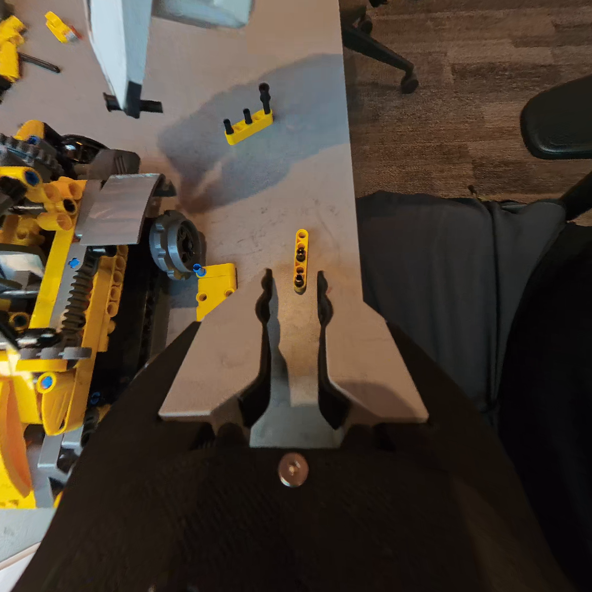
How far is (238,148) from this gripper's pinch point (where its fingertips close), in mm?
111

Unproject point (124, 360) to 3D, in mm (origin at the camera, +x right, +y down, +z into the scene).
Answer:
(-88, 33, 128)

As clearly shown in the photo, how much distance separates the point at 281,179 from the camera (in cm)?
17.9

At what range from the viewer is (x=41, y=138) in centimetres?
11.4

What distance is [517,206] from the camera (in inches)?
10.61

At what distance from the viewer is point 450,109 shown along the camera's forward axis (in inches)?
40.90

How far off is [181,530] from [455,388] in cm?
7.2

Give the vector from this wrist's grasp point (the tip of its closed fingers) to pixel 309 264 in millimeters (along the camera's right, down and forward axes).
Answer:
(9, -6, 9)

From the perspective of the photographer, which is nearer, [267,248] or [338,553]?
[338,553]

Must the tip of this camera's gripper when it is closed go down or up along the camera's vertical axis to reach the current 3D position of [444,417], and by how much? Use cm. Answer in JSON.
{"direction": "down", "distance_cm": 4.6}

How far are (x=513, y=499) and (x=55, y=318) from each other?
0.498 ft

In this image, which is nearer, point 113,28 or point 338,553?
point 338,553

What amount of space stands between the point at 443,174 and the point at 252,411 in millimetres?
1178

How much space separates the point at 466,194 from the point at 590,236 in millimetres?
842

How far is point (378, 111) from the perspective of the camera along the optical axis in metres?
1.05

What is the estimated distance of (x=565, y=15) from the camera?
114.3 centimetres

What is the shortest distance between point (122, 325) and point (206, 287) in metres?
0.05

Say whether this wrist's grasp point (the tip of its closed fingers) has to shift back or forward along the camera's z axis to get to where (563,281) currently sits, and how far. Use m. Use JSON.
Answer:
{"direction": "forward", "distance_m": 0.064}

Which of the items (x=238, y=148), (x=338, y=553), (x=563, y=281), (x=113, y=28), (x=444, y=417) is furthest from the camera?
(x=563, y=281)

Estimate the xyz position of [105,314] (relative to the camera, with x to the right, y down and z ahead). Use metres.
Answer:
(-0.090, 0.009, 0.117)

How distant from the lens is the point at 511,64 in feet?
3.56

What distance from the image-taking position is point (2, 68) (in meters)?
0.21

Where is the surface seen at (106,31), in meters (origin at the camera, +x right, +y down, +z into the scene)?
(-0.074, -0.103, 0.097)

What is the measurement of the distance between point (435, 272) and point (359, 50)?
117.5 cm

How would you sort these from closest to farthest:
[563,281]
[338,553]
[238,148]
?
[338,553]
[238,148]
[563,281]

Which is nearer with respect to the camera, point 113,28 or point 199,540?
point 199,540

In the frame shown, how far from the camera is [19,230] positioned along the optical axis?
0.380 ft
